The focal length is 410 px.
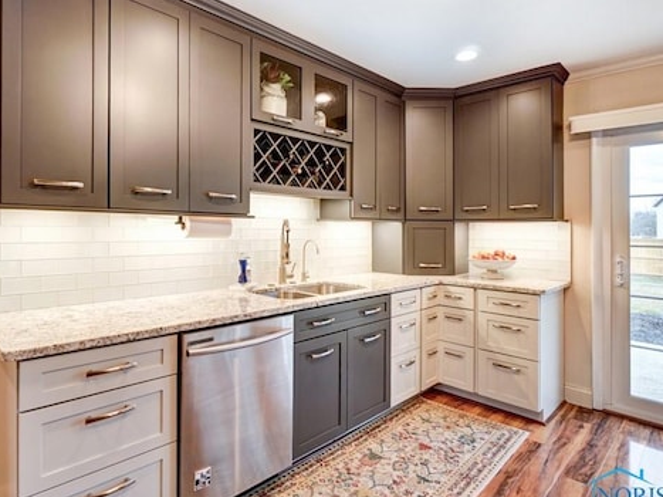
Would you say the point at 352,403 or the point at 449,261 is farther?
the point at 449,261

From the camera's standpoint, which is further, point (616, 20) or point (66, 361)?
point (616, 20)

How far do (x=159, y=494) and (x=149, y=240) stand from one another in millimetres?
1206

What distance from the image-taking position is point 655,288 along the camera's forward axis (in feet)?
10.1

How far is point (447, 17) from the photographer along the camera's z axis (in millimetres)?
2278

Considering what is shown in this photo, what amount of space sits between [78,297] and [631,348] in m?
3.60

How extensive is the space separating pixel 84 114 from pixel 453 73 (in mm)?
2572

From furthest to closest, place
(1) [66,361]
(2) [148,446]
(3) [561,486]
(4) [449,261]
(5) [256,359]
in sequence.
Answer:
1. (4) [449,261]
2. (3) [561,486]
3. (5) [256,359]
4. (2) [148,446]
5. (1) [66,361]

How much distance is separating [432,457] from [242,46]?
2.52 m

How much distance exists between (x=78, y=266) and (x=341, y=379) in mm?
1552

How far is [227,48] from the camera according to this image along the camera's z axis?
6.88 ft

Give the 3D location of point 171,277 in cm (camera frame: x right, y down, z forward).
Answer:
(-92, 16, 226)

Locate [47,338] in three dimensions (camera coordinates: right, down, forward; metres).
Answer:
(-0.98, 0.31, 1.34)

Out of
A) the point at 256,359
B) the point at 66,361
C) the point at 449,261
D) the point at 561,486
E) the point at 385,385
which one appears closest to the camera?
the point at 66,361

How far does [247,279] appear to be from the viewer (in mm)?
2583

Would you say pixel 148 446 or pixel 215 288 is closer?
pixel 148 446

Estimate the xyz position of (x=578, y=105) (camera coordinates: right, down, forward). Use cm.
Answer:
(181, -106, 322)

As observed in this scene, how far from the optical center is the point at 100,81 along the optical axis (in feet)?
5.29

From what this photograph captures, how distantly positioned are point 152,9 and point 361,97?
162 centimetres

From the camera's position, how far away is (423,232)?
140 inches

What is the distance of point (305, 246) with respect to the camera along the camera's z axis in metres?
3.04

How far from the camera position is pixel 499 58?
9.45 feet

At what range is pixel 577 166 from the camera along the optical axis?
3.22 meters
